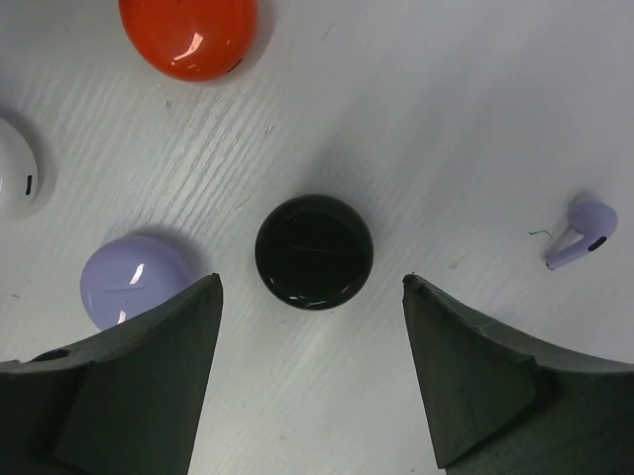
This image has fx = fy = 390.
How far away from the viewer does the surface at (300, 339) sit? 183 millimeters
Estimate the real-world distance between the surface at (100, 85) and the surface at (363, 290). 141 millimeters
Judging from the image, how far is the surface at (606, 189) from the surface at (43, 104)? 238 millimeters
